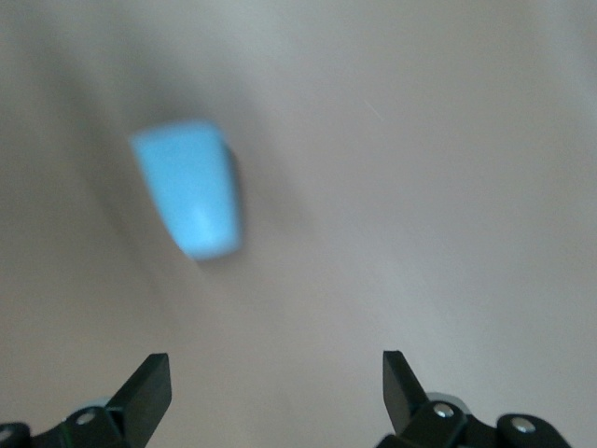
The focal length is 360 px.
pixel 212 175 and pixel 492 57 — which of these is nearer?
pixel 212 175

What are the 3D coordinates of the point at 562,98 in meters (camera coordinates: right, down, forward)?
(0.251, -0.122, 0.344)

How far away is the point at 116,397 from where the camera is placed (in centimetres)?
11.6

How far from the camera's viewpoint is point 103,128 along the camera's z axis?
1.138 feet

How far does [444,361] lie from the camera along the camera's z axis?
370 mm

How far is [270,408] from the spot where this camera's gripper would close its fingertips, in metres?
0.253

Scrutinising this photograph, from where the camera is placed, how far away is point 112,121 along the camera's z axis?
0.348 m

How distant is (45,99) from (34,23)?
70 millimetres

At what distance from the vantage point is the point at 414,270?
363mm

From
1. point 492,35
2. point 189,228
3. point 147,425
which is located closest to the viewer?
point 147,425

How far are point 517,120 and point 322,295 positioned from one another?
255 mm

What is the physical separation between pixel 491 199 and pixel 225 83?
0.926ft

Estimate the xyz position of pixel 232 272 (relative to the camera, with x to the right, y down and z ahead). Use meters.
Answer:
(-0.069, 0.047, 0.367)

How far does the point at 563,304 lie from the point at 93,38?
532 mm

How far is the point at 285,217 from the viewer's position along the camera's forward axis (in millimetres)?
361

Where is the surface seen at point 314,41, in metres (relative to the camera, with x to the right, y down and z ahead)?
(0.013, -0.172, 0.336)

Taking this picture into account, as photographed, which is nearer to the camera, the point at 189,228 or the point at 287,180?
the point at 189,228

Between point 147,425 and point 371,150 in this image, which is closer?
point 147,425

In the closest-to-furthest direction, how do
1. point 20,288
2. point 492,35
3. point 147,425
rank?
point 147,425 → point 492,35 → point 20,288

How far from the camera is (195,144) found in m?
0.274

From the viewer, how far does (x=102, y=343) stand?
1.229 feet

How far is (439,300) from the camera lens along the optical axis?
36.5cm

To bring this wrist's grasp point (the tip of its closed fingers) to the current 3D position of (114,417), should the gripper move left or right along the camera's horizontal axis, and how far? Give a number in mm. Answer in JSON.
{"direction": "left", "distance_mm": 47}

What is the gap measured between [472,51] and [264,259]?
28.4 centimetres

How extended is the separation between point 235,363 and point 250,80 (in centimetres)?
28.3

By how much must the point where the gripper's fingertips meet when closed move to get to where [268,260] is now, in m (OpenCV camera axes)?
(-0.022, -0.024, 0.201)

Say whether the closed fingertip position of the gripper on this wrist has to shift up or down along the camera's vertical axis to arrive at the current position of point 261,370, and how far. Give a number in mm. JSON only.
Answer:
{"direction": "down", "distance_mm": 91}
